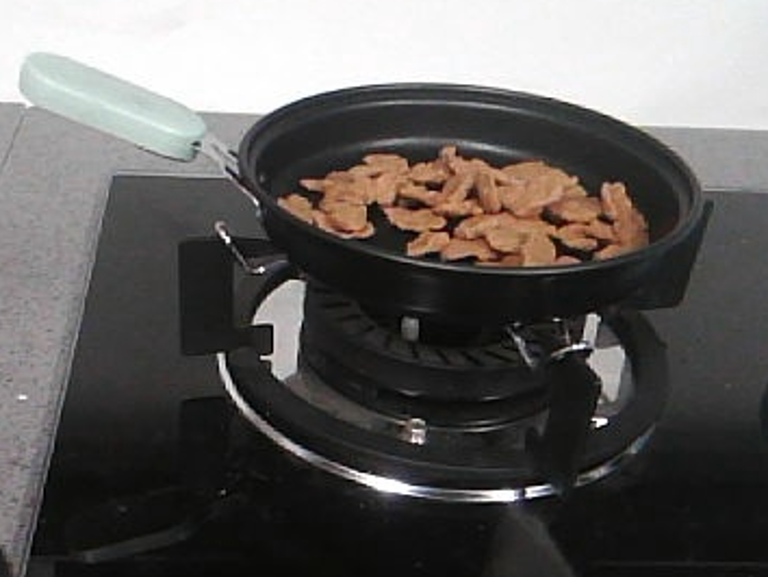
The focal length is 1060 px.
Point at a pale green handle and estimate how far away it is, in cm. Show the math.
Pixel: (64, 87)
Edge pixels: (23, 70), (200, 140)
Span in pixels = sqrt((200 - 23)^2 + (140 - 70)^2) = 190 px
Physical span: about 6.3 cm
Distance = focal length * physical span / span in pixels = 1060 * 6.3 / 190 = 35.1 cm
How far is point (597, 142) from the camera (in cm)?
43.8
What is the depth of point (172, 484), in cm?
36.9
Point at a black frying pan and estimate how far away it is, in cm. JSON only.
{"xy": [320, 133], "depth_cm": 44.3}
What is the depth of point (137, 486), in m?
0.368
